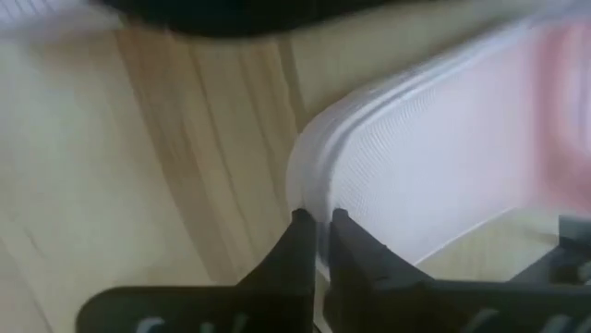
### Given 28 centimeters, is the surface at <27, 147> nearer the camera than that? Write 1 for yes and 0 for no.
1

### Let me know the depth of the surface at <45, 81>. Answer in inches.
8.0 inches

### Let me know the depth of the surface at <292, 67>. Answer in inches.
10.7 inches

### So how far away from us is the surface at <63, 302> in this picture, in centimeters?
22.5 centimeters

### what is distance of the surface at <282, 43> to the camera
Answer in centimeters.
26.6 centimeters

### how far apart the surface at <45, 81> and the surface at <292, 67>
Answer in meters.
0.185 meters

